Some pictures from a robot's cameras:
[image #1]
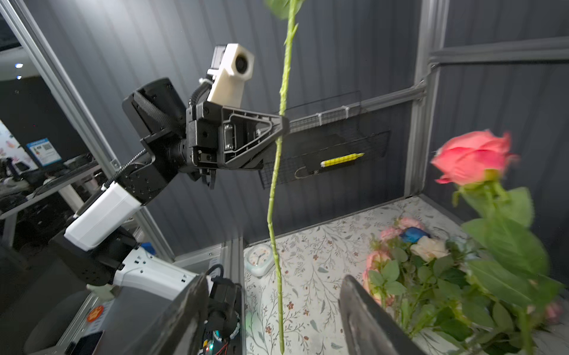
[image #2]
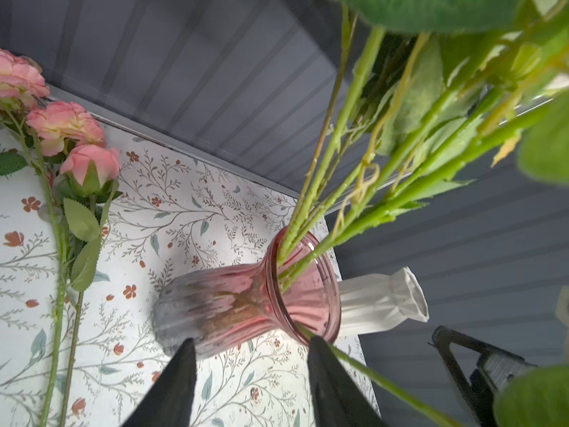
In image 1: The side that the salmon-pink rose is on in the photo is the right.
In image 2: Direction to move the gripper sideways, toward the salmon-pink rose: left.
